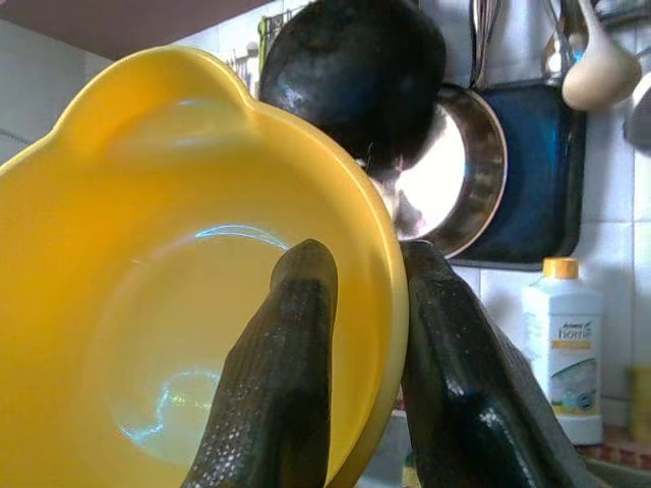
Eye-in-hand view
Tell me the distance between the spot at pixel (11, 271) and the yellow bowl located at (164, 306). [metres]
0.053m

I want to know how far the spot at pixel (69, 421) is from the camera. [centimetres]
13.9cm

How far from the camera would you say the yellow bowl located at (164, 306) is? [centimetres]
15.0cm

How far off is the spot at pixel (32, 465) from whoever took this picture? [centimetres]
12.8cm

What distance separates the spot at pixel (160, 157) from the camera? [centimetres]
14.3cm

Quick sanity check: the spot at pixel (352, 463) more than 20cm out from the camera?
No

